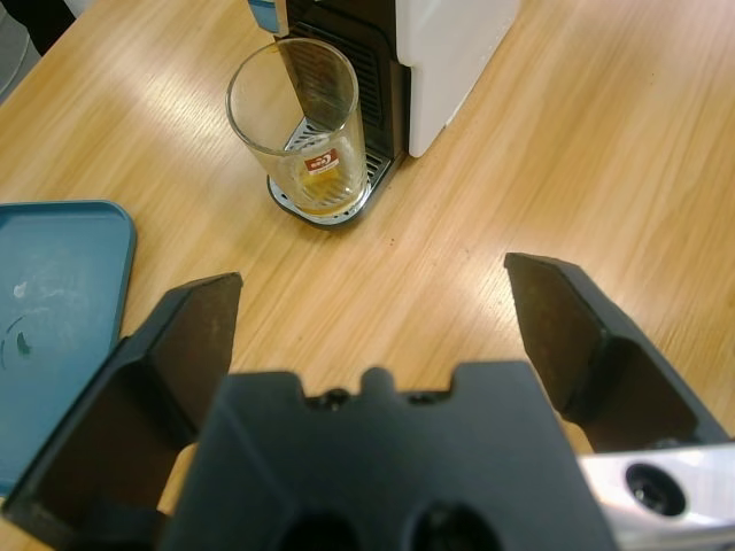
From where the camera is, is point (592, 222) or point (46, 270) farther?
point (46, 270)

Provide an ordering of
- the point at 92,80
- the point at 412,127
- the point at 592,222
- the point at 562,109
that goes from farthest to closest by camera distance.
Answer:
the point at 92,80
the point at 562,109
the point at 592,222
the point at 412,127

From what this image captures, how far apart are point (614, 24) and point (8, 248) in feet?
1.925

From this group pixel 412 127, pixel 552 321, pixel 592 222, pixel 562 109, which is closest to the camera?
pixel 552 321

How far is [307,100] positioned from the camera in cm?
24.7

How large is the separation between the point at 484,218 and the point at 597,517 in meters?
0.258

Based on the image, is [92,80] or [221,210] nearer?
[221,210]

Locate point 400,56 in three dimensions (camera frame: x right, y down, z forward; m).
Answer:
(0.013, -0.123, 0.174)

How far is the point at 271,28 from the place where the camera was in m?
0.154

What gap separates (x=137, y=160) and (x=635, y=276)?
429 millimetres

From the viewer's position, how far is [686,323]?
24.5 cm

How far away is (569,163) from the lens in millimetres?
278

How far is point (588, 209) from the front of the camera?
26.8cm

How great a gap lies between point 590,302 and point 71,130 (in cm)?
44.9

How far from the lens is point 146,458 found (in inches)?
2.92

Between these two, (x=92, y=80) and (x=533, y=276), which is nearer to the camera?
(x=533, y=276)

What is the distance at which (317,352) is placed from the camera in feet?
0.854

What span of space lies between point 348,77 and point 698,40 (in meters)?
0.350

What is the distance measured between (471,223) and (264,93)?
172mm

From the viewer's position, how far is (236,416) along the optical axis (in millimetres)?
52

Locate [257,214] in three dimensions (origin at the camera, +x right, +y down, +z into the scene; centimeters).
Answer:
(-10.0, -7.1, 28.8)

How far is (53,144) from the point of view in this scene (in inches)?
12.54

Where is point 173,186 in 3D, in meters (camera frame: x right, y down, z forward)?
(-0.177, -0.098, 0.300)
